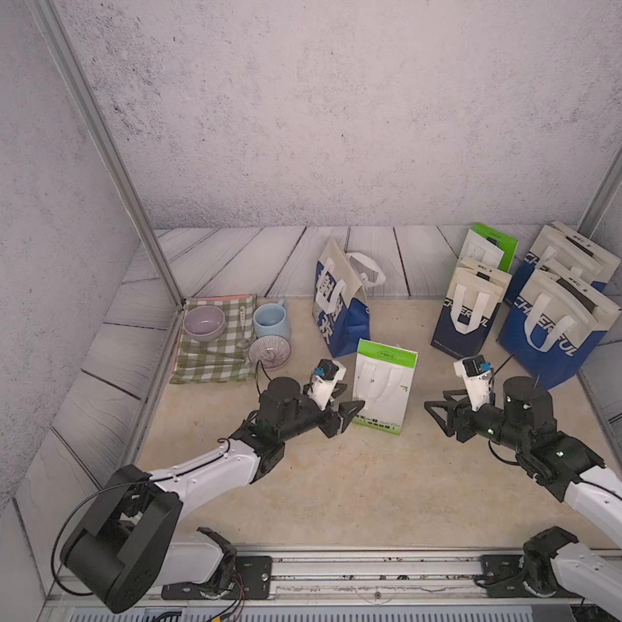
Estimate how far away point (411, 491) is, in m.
0.856
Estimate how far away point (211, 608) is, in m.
0.714
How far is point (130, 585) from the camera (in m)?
0.415
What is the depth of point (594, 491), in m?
0.510
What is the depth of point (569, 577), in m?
0.604
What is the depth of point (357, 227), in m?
1.088
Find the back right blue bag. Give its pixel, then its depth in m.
(549, 330), 0.946 m
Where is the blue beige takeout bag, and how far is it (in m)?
(557, 242), 1.011 m
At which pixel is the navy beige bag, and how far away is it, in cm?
(477, 286), 91.1 cm
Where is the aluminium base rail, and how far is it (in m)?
(434, 577), 0.758 m
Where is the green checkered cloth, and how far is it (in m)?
(225, 358), 1.087 m
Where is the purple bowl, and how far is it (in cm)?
(201, 323), 113.4 cm
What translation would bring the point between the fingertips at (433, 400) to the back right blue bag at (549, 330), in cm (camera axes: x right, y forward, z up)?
32.0, 16.9, 13.6
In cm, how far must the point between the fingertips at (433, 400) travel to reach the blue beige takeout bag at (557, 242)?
57.3
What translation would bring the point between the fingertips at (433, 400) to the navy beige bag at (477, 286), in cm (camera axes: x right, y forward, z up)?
13.5, 13.4, 24.0
